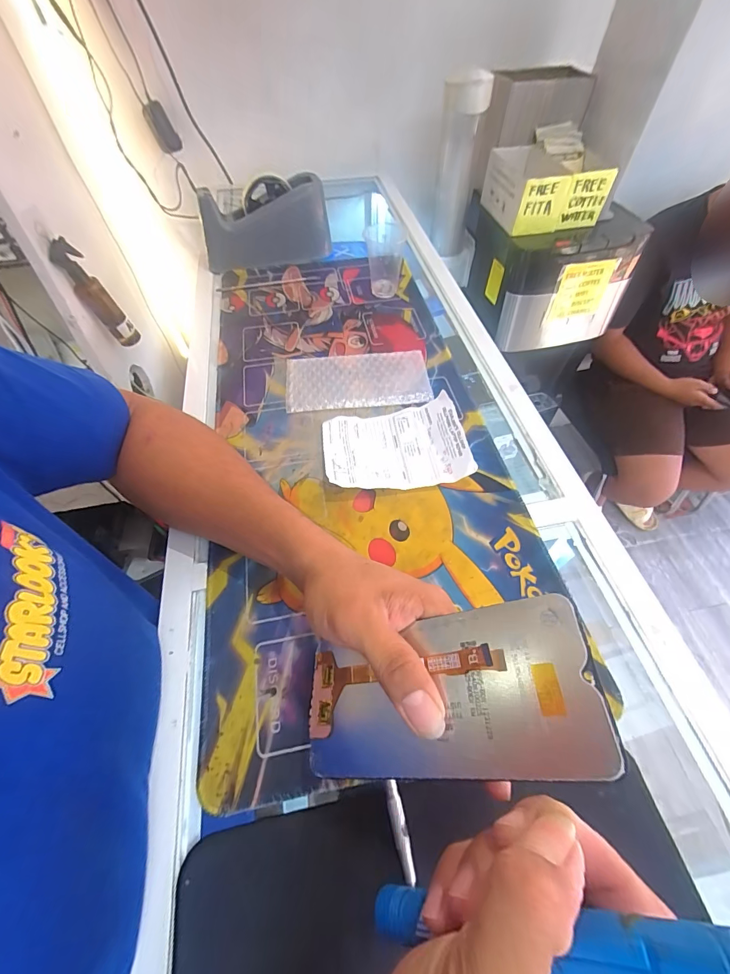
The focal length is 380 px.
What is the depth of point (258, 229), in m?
0.57
